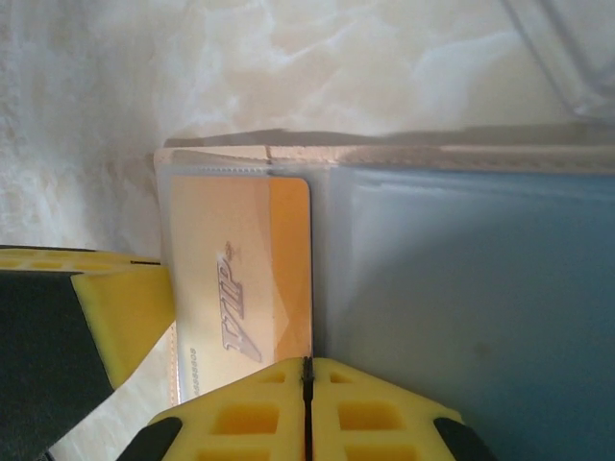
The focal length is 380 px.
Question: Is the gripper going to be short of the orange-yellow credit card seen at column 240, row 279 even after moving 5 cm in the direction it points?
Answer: Nope.

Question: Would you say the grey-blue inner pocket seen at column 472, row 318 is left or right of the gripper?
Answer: right

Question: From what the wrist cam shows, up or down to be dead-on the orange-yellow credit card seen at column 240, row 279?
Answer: up

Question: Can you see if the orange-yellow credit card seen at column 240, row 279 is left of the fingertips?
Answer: Yep.

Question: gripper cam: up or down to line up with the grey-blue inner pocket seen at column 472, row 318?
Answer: up

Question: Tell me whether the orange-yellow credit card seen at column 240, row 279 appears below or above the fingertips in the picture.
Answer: Above.

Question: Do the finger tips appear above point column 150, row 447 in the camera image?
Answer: Yep.

